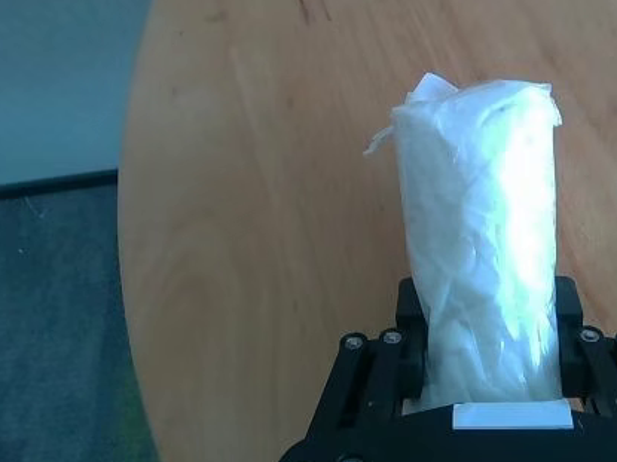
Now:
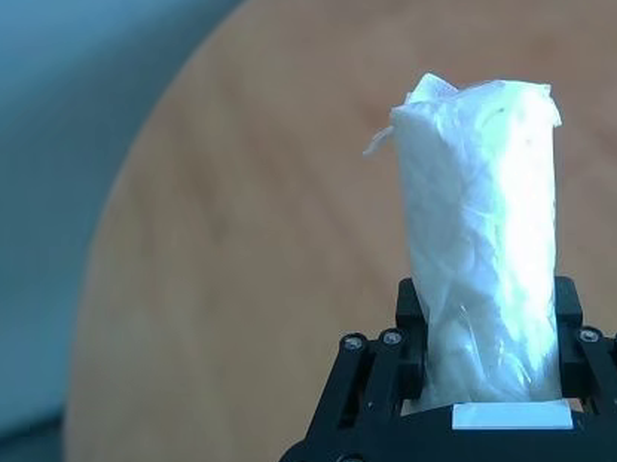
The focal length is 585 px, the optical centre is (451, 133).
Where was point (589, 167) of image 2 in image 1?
out of view
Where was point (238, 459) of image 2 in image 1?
[317, 280]
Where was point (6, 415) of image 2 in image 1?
[65, 164]
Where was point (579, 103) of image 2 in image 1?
out of view
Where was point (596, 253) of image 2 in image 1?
out of view
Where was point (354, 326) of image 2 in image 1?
hidden
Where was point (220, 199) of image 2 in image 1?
out of view
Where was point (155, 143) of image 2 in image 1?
out of view
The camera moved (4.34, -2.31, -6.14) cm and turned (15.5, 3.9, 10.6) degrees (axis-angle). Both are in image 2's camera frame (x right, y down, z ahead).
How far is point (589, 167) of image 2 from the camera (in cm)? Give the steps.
In image 1: out of view, so can't triangulate
Estimated depth ≈ 30.0 cm
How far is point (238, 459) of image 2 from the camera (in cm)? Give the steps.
In image 1: (317, 280)
Lens distortion: small
Corrected for the turn = (317, 280) rotated by (-15.5, -3.9, -10.6) degrees = (305, 500)
Shift in x = 305 - 238 = 67 px
Pixels from centre = 305 - 451 = -146 px
Depth = (focal length × move right - pixels from centre × move ahead) / shift = (585 × 4.34 - (-146) × (-6.14)) / 67 = (2538.9 - 896.44) / 67 = 1642.46 / 67 = 24.5 cm
